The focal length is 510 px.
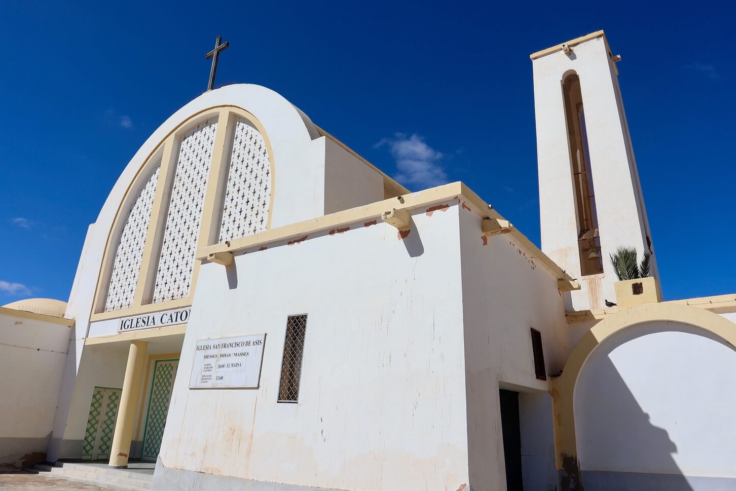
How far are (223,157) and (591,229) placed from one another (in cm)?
874

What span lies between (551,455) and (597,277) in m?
5.39

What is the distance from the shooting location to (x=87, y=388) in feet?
40.7

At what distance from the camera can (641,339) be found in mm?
6779

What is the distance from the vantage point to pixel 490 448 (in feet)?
16.5

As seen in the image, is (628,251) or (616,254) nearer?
(628,251)

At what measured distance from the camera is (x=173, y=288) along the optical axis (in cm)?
1102

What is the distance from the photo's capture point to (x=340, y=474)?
17.5 ft

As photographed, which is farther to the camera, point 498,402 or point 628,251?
point 628,251

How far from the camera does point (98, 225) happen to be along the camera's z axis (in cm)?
1377

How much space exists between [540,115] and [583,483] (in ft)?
32.5

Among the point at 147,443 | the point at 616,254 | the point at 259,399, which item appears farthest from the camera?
the point at 147,443

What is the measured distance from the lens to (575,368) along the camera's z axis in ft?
22.8

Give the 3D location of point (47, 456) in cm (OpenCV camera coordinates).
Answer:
(-750, 495, 1219)

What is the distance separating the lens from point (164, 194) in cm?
1229

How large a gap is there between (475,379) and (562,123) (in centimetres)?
1014

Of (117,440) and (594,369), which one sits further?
(117,440)

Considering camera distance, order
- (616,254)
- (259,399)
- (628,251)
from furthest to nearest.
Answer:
(616,254), (628,251), (259,399)

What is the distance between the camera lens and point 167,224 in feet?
39.4

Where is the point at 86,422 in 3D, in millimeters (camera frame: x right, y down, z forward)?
(-6729, 4245, 12434)

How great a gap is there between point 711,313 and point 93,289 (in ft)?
42.4

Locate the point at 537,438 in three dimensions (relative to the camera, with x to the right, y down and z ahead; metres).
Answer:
(2.33, 2.65, 6.83)

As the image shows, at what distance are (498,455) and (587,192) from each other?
934cm
